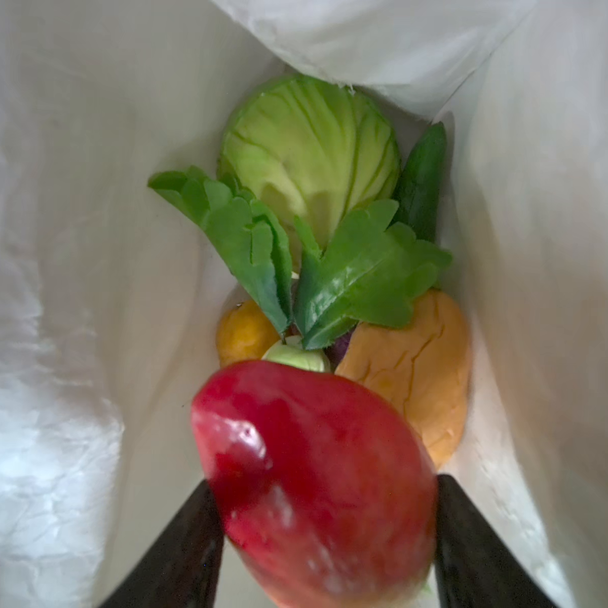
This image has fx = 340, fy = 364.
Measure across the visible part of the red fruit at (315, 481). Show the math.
Actual size ≈ 5.1 cm
Edges: (218, 506), (427, 454)
Size in the image = √((427 - 218)² + (506 - 454)²) = 215 px
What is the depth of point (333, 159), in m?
0.15
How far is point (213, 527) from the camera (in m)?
0.08
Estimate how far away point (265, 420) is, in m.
0.07
